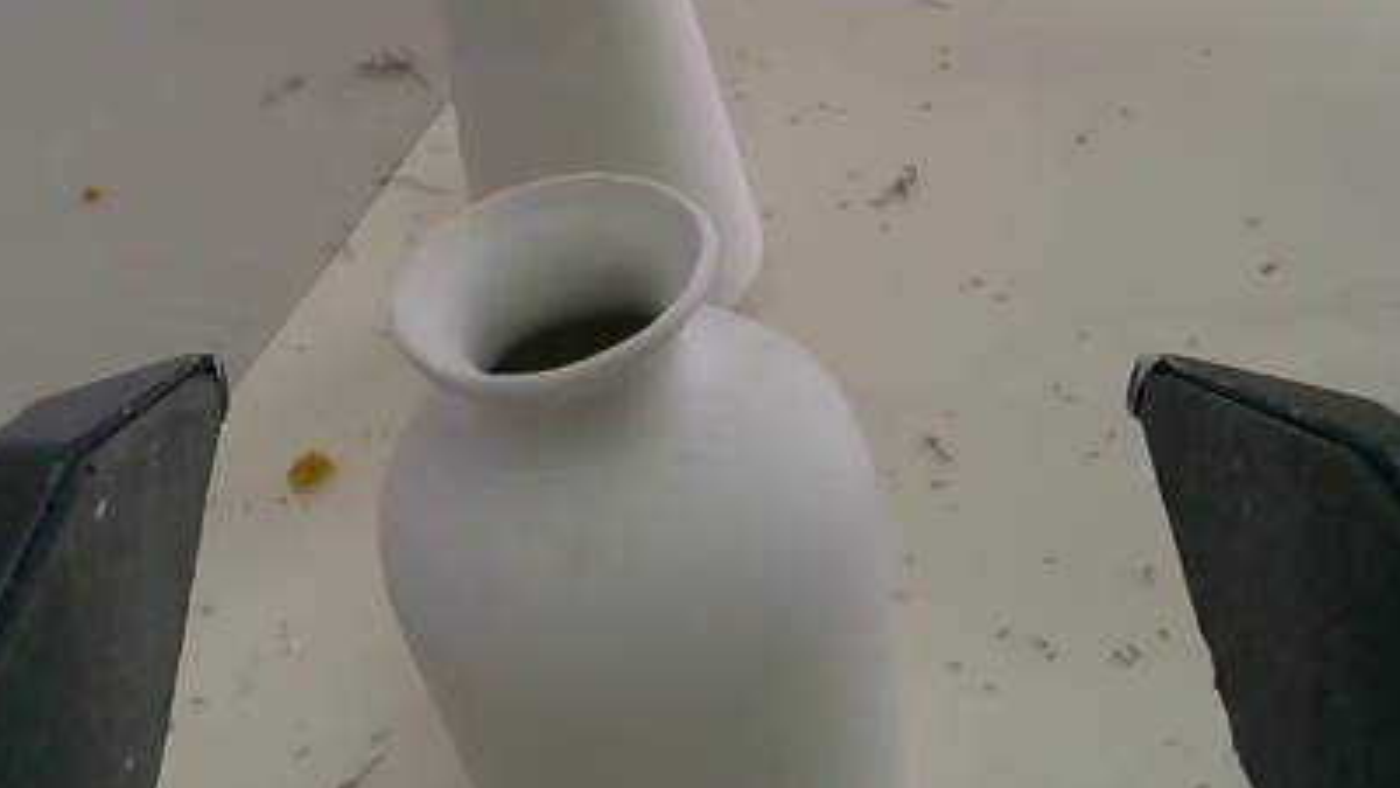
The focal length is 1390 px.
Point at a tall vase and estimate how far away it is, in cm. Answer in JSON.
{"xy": [635, 527], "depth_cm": 18.2}
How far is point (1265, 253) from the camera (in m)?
0.357
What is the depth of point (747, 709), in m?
0.198
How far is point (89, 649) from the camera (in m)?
0.076
